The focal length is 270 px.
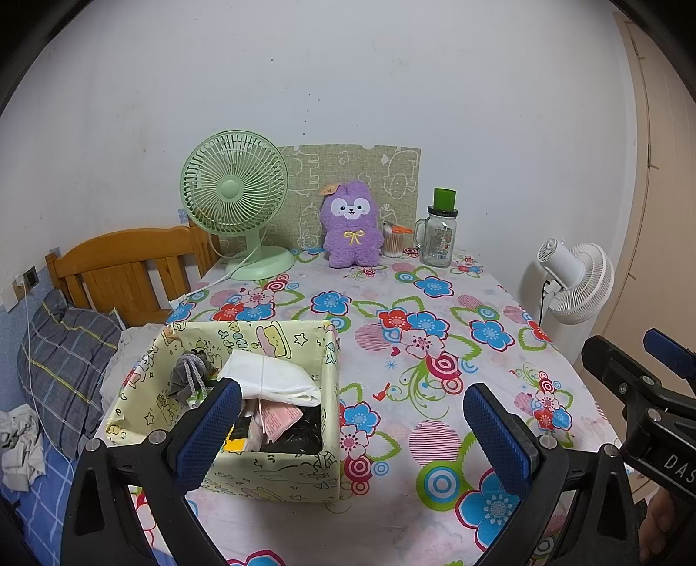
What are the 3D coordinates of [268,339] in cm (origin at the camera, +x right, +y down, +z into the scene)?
(-8.7, 3.7, 27.3)

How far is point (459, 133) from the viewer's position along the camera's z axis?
1.917ft

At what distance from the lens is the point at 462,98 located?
526 millimetres

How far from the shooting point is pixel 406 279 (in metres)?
0.574

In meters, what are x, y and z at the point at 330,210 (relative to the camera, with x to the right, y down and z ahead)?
(-0.047, -0.222, 0.609)

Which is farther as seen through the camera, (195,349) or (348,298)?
(348,298)

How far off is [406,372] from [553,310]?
2.220 ft

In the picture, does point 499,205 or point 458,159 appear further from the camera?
point 499,205

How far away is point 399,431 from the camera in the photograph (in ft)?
0.878

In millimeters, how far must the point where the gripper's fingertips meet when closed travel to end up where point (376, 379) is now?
215

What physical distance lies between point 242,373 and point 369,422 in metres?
0.147

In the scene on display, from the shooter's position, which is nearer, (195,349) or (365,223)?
(195,349)

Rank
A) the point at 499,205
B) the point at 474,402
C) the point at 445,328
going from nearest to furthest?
1. the point at 474,402
2. the point at 445,328
3. the point at 499,205

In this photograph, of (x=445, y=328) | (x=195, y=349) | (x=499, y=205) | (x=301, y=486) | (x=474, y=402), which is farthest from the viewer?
(x=499, y=205)

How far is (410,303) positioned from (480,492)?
353 millimetres

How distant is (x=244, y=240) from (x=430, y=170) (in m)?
0.558

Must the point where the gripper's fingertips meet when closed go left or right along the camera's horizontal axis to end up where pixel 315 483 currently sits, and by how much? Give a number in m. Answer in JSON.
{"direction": "left", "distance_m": 0.025}

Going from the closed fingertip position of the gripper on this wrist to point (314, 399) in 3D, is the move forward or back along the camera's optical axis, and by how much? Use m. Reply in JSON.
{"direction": "forward", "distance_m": 0.100}

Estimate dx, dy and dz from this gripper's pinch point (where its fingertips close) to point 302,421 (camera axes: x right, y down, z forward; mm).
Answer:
(-44, 74, 100)

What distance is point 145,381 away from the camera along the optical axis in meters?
0.201

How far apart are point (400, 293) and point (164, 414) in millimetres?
446

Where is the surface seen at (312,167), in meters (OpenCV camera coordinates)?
(-0.099, -0.355, 0.628)

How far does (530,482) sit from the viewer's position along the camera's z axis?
0.050 m

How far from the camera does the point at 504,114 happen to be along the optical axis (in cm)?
54.0

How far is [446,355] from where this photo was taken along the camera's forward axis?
363 millimetres

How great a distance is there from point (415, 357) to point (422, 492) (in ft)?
0.641

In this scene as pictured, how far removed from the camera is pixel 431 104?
0.541 meters
